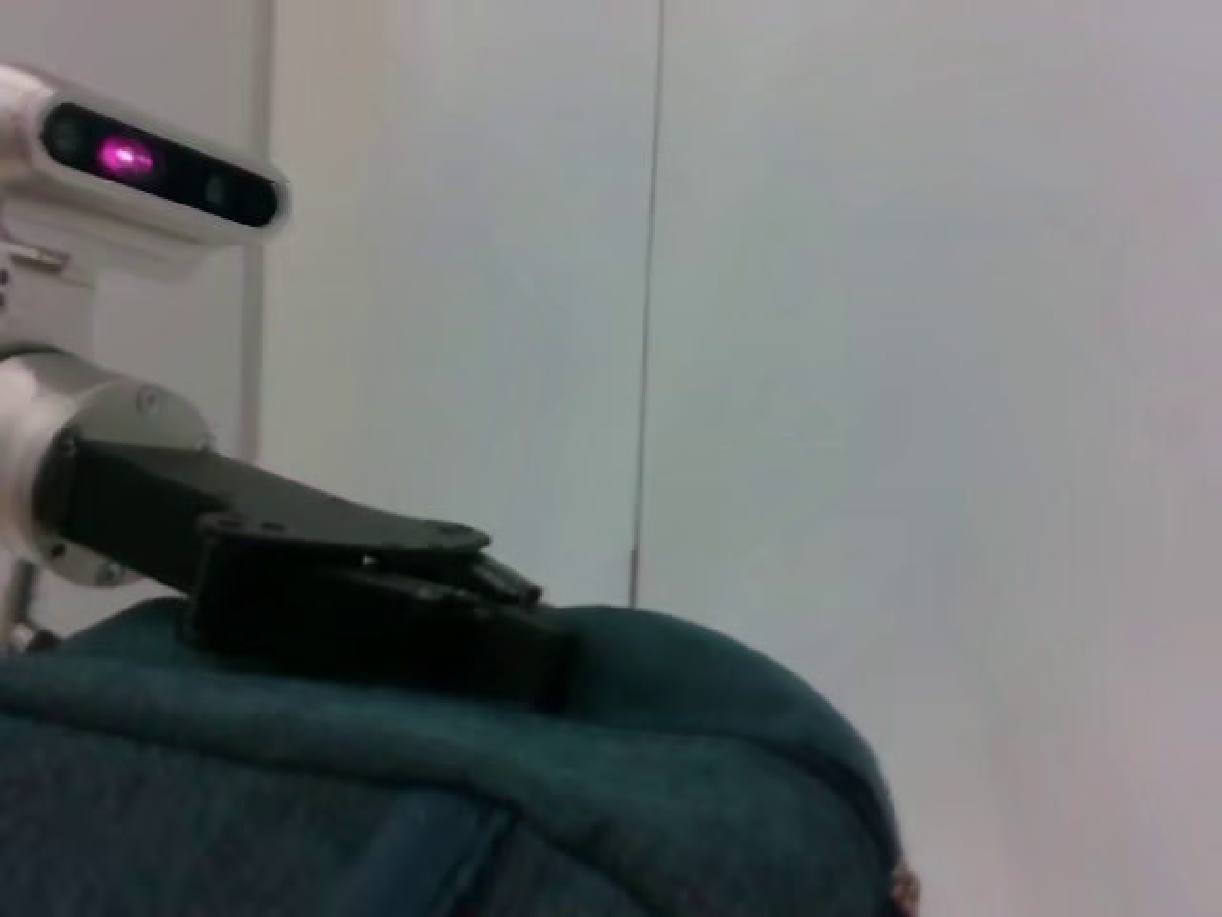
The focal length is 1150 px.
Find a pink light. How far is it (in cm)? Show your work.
Position in the image: (125, 157)
Edge pixels: (98, 158), (153, 158)
Size in the image = 153 − 98 = 55 px
Actual size ≈ 1.5 cm
Depth = focal length × actual size / size in the image = 1150 × 1.5 / 55 = 31.4 cm
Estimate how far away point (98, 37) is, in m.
1.182
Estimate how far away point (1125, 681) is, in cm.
44.7
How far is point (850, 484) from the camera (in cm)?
55.1
